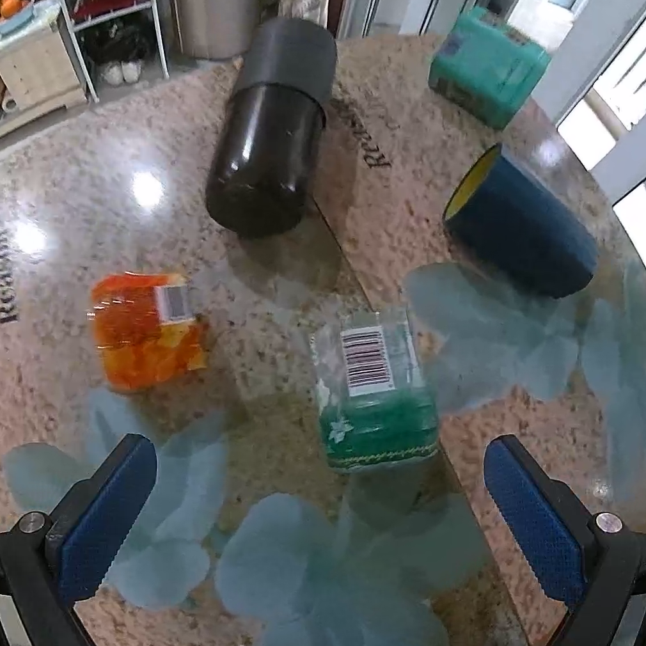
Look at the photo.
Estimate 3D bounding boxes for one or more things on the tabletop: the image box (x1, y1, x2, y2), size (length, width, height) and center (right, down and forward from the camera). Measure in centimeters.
orange plastic packet: [89, 273, 207, 391]; [5.7, 5.7, 6.4]; [-9.2, 0.7, 20.8] cm
black thermos bottle: [205, 17, 336, 238]; [17.6, 6.4, 7.6]; [-3.2, -14.3, 25.5] cm

